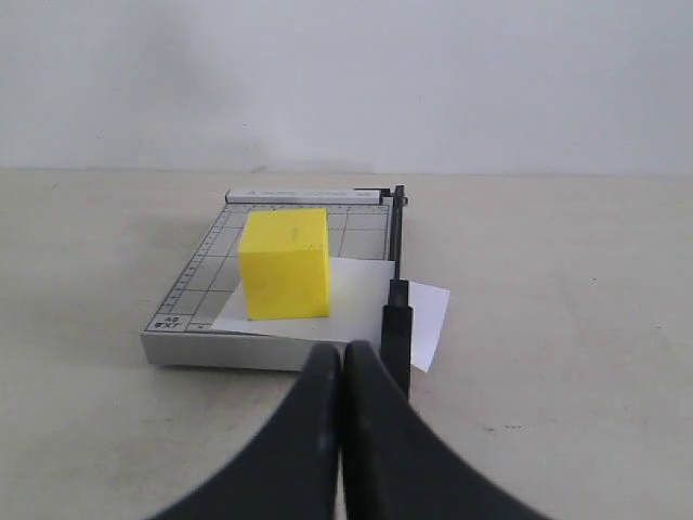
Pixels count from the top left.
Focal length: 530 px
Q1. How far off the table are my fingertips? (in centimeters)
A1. 20.3 centimeters

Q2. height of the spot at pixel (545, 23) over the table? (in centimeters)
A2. 17.8 centimeters

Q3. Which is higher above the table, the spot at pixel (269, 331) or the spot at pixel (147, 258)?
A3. the spot at pixel (269, 331)

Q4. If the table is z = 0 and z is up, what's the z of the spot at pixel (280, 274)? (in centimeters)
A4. 7.8 centimeters

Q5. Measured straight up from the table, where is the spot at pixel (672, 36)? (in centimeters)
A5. 16.1 centimeters

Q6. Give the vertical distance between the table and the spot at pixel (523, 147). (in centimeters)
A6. 3.6 centimeters

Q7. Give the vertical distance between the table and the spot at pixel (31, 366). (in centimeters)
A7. 0.0 centimeters

